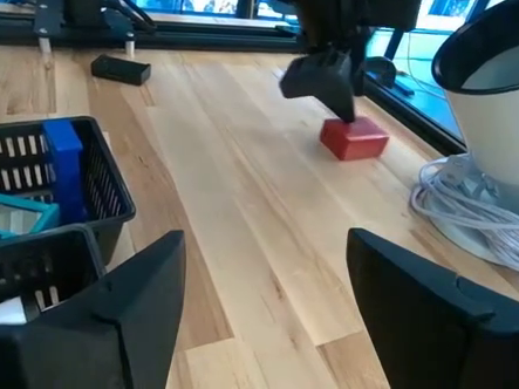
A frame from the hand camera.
(1) Would a robot that believes the red charger is further right than the blue block located at column 65, row 144 in this view be mistaken?
Solution: No.
(2) At a constant speed, which of the red charger or the blue block located at column 65, row 144 would the camera reach sooner if heading straight for it?
Solution: The blue block.
(3) With the origin at the red charger and x increasing to the left in the image, is the blue block located at column 65, row 144's x coordinate negative or positive?
Solution: Positive.
